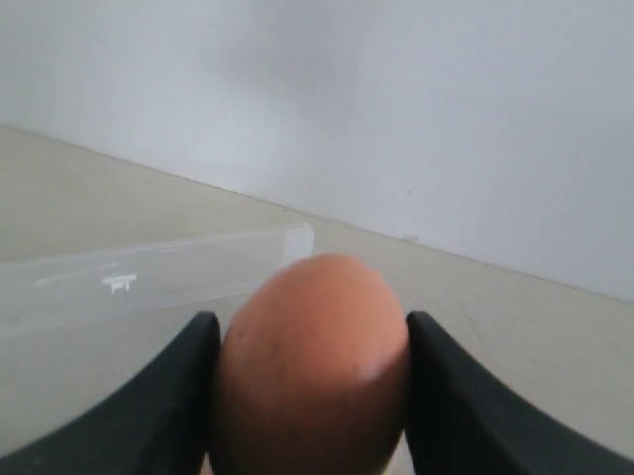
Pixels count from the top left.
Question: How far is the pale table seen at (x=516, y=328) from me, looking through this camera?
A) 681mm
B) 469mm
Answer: B) 469mm

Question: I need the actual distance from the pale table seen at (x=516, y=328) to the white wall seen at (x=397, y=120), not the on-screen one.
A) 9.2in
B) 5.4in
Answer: A) 9.2in

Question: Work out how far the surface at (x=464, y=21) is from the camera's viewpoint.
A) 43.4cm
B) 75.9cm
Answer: A) 43.4cm

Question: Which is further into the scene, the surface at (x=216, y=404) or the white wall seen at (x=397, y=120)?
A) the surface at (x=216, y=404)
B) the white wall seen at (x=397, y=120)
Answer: B) the white wall seen at (x=397, y=120)

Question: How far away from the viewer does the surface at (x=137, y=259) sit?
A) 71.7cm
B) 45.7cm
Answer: B) 45.7cm

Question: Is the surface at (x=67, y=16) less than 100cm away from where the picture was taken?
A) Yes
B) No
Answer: A) Yes

